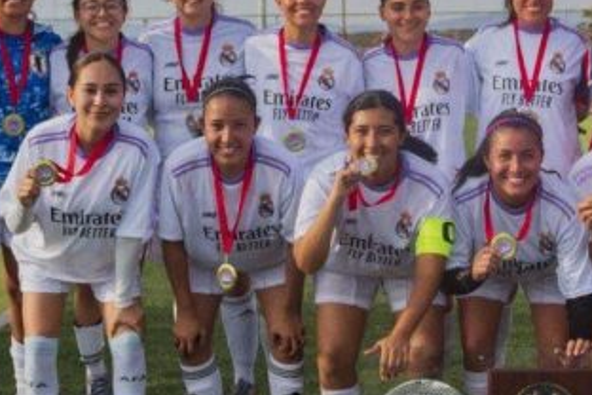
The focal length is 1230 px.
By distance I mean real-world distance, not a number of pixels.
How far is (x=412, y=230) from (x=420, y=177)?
7.8 inches

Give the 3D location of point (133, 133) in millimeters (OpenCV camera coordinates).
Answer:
(-601, -241, 4705)

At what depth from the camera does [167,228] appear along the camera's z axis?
4.60m

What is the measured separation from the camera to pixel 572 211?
436cm

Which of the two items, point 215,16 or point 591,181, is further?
point 215,16

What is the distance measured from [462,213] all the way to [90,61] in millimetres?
1466

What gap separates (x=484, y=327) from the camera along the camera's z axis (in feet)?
15.1

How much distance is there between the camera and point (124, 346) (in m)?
4.52

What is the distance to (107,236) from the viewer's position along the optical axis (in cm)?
462

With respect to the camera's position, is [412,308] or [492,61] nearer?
[412,308]

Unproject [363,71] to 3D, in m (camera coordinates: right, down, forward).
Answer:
(0.30, -0.56, 5.43)

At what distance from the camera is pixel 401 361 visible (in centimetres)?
429

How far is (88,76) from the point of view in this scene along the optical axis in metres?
4.54

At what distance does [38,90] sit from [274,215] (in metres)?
1.22

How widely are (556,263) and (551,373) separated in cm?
53

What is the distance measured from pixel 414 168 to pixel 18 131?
5.54 ft

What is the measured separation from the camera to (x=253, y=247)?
15.5 feet

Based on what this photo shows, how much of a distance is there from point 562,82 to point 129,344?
2145 mm

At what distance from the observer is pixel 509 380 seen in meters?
4.05

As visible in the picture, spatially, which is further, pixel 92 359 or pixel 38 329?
pixel 92 359

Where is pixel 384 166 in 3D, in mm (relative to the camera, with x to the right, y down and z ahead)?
(314, -111, 4367)
